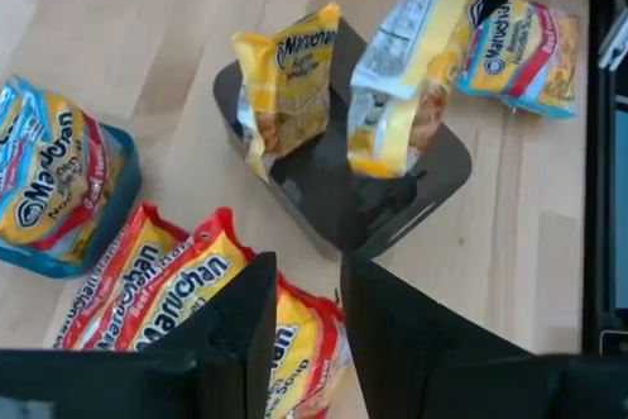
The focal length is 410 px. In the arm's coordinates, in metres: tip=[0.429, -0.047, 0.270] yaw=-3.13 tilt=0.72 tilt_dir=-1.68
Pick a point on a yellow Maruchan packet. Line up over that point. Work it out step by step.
Yellow Maruchan packet: pixel (283, 104)
Going straight down, the gripper lands at: (251, 326)
Error right in the picture ~ 0.017 m
Error up in the picture ~ 0.157 m
Picture right, in the arm's axes = (cos(yaw), sin(yaw)) = (cos(-3.13), sin(-3.13)) = (-1.000, -0.012)
Picture up, in the arm's axes = (-sin(yaw), cos(yaw)) = (0.012, -1.000)
Move = error right * picture right + error up * picture up = 0.017 * (-1.000, -0.012) + 0.157 * (0.012, -1.000) = (-0.015, -0.157) m
Target = tip + move = (0.429, -0.047) + (-0.015, -0.157) = (0.414, -0.204) m
Length of the move = sqrt((-0.015)**2 + (-0.157)**2) = 0.158 m
Lined up already (within 0.02 m)? 0.158 >= 0.02, so no
